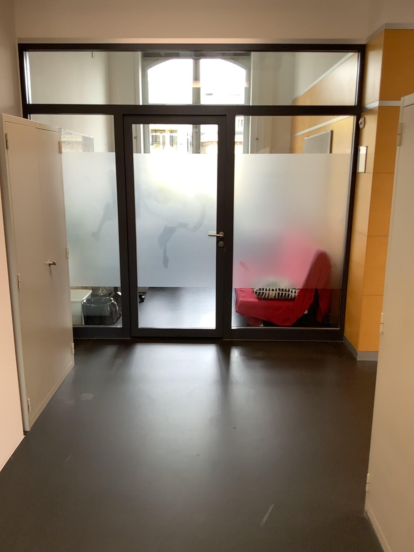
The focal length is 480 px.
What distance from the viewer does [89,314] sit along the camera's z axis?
15.5 ft

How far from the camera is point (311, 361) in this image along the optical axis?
13.4 feet

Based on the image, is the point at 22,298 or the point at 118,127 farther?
the point at 118,127

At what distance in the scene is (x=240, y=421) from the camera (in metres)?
3.10

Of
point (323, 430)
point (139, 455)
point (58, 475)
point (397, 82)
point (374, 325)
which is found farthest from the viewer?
point (374, 325)

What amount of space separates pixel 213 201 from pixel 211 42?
1.35m

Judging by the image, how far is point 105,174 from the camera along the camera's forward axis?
14.2 feet

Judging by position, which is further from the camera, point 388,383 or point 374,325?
point 374,325

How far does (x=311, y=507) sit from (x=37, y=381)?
1837 mm

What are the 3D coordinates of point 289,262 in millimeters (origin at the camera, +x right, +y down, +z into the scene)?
(774, -128, 4455)

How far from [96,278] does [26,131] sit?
75.4 inches

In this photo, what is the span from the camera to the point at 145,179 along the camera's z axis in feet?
14.1

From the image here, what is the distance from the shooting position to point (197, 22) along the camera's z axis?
13.0ft

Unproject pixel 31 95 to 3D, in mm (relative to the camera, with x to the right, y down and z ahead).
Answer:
(-1657, -1695, 4468)

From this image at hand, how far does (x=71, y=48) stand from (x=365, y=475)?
12.6ft

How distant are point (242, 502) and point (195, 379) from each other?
1.45 metres

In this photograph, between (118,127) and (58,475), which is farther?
(118,127)

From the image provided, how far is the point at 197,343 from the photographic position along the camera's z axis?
4.43 m

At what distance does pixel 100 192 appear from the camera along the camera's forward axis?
434 centimetres

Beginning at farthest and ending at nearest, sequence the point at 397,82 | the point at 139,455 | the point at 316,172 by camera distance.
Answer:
the point at 316,172, the point at 397,82, the point at 139,455

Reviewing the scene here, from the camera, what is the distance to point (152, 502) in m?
2.34

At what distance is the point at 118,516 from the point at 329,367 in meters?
2.24

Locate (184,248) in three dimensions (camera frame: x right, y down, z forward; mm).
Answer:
(-216, -254, 4451)
